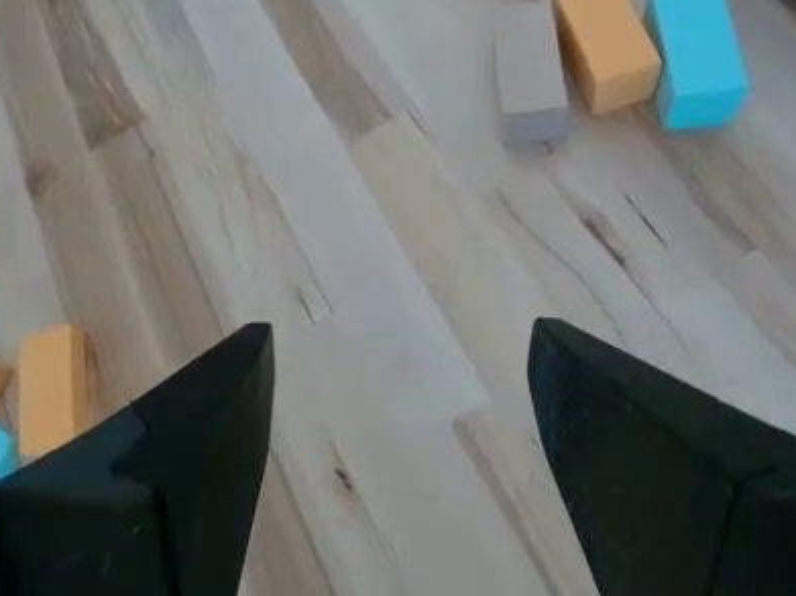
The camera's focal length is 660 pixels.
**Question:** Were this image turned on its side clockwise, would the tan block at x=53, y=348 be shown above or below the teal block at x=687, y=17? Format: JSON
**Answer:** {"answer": "above"}

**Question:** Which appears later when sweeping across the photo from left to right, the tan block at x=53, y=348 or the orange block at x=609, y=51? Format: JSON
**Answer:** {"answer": "the orange block"}

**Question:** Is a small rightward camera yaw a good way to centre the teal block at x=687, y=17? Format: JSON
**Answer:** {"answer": "yes"}

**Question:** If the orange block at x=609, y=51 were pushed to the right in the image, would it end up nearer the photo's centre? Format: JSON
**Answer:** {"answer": "no"}

